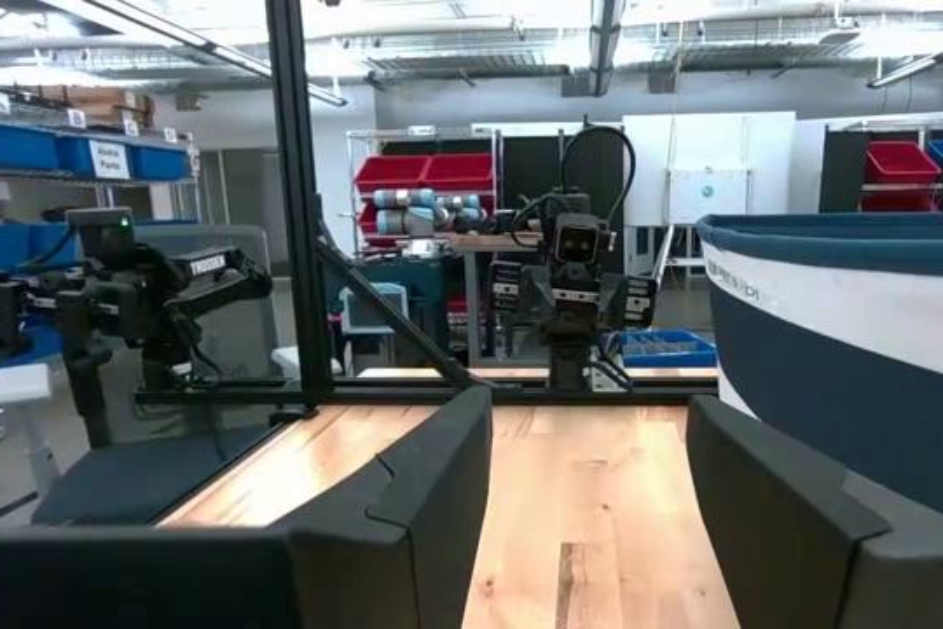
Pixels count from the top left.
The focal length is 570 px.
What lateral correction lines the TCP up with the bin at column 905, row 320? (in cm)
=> 10.2 cm to the right
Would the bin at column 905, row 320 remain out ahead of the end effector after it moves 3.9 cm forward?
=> Yes
